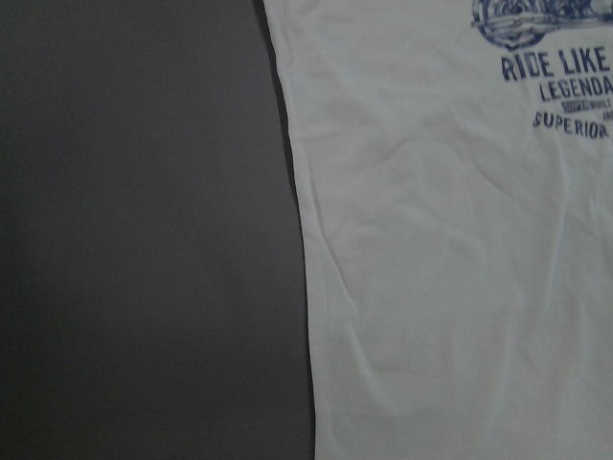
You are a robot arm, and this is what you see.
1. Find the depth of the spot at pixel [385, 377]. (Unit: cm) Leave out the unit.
23
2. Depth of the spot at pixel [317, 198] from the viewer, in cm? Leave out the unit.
24
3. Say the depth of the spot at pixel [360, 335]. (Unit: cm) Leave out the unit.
23
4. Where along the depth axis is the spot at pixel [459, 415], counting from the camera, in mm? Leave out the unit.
232
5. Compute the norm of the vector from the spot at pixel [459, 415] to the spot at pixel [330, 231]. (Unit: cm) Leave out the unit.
12
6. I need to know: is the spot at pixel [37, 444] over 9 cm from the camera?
yes
